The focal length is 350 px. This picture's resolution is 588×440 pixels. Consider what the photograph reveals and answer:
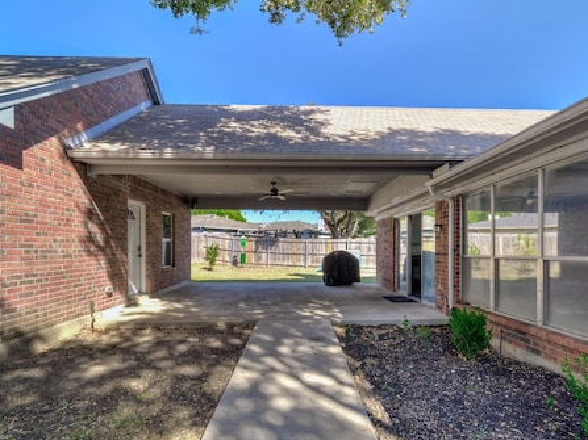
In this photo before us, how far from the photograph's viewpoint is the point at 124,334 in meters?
5.49

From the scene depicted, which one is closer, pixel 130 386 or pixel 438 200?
pixel 130 386

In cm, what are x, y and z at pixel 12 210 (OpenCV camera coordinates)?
(-362, -10, 447)

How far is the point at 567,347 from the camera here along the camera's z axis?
370cm

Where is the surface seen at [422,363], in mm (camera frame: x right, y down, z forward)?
(1658, 1855, 4340)

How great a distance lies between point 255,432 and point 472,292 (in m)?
4.56

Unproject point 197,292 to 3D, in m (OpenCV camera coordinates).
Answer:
(-2.70, 2.07, 9.62)

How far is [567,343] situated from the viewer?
370 centimetres

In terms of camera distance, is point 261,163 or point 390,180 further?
point 390,180

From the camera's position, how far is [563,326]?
3.88m

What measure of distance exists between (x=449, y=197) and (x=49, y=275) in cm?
664

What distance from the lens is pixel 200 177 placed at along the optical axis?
880cm

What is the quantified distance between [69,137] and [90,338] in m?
3.32

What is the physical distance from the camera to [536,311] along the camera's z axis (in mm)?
4274

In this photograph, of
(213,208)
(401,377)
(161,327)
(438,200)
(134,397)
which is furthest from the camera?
(213,208)

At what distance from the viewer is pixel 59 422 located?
2.87 m

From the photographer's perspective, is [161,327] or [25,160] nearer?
[25,160]

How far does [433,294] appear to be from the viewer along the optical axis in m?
7.31

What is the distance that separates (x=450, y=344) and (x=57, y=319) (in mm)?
5931

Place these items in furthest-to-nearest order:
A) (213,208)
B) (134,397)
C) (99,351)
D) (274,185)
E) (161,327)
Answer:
(213,208) > (274,185) > (161,327) > (99,351) > (134,397)

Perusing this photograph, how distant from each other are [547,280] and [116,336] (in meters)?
6.10

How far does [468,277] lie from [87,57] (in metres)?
9.54

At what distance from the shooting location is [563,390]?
136 inches
